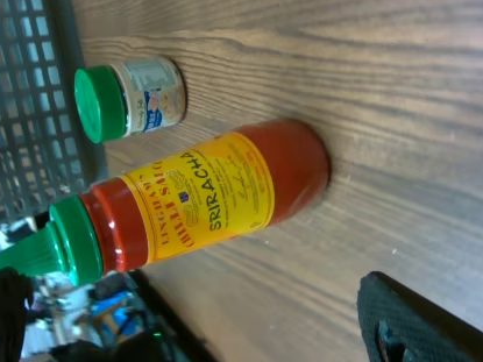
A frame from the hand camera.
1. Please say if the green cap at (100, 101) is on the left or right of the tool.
left
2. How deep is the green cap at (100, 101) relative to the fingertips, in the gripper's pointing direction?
approx. 22.0 centimetres
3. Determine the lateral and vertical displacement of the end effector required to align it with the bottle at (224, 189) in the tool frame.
right: 1.1 centimetres; down: 2.6 centimetres
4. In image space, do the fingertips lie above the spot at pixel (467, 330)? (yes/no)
yes
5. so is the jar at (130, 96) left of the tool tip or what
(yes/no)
yes
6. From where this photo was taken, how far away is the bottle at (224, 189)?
approx. 19.1 centimetres
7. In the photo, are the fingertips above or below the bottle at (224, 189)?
below
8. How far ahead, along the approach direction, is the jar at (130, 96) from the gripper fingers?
approx. 23.4 centimetres
